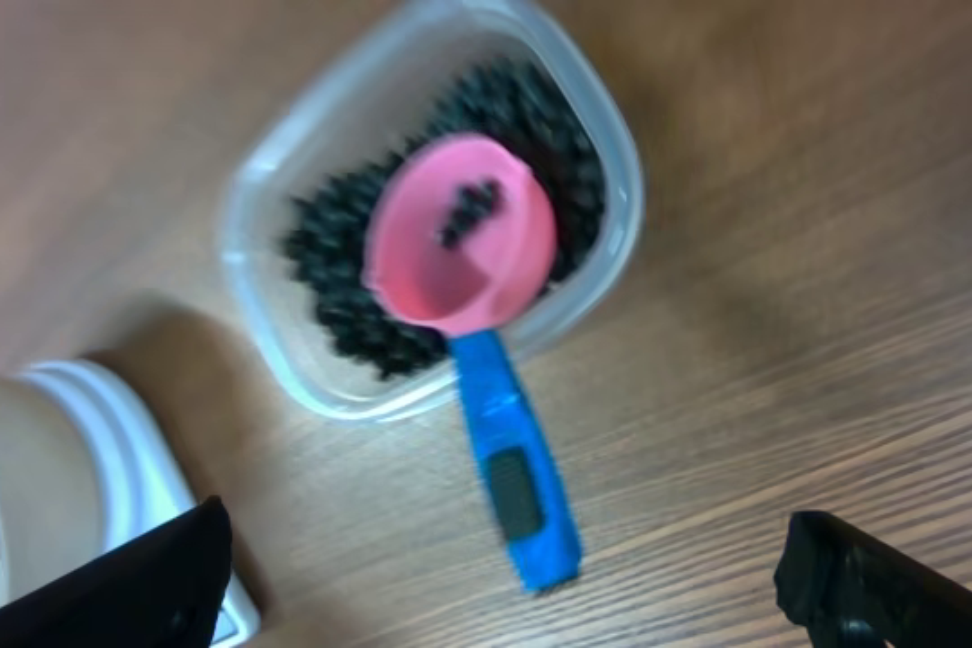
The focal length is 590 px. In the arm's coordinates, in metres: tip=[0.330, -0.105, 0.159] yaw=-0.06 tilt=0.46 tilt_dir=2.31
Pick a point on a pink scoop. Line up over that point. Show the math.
Pink scoop: pixel (458, 288)
Going straight down, the gripper lands at: (648, 362)
Offset right in the picture ≈ -0.074 m
Offset up in the picture ≈ 0.032 m
Picture right, in the arm's axes = (cos(yaw), sin(yaw)) = (cos(-0.06), sin(-0.06)) = (0.998, -0.060)
Picture up, in the arm's axes = (-sin(yaw), cos(yaw)) = (0.060, 0.998)
Move = offset right * picture right + offset up * picture up = -0.074 * (0.998, -0.060) + 0.032 * (0.060, 0.998) = (-0.072, 0.036) m
Goal = tip + move = (0.330, -0.105) + (-0.072, 0.036) = (0.258, -0.069) m
Distance to move = sqrt((-0.072)^2 + 0.036^2) = 0.080 m
Lined up before moving (within 0.02 m)? 0.080 >= 0.02, so no
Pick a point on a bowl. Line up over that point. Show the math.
Bowl: pixel (362, 108)
Going straight down, the gripper lands at: (648, 362)
Offset right in the picture ≈ -0.102 m
Offset up in the picture ≈ 0.101 m
Picture right, in the arm's axes = (cos(yaw), sin(yaw)) = (cos(-0.06), sin(-0.06)) = (0.998, -0.060)
Picture up, in the arm's axes = (-sin(yaw), cos(yaw)) = (0.060, 0.998)
Move = offset right * picture right + offset up * picture up = -0.102 * (0.998, -0.060) + 0.101 * (0.060, 0.998) = (-0.096, 0.107) m
Goal = tip + move = (0.330, -0.105) + (-0.096, 0.107) = (0.234, 0.002) m
Distance to move = sqrt((-0.096)^2 + 0.107^2) = 0.144 m
Lined up before moving (within 0.02 m)? 0.144 >= 0.02, so no
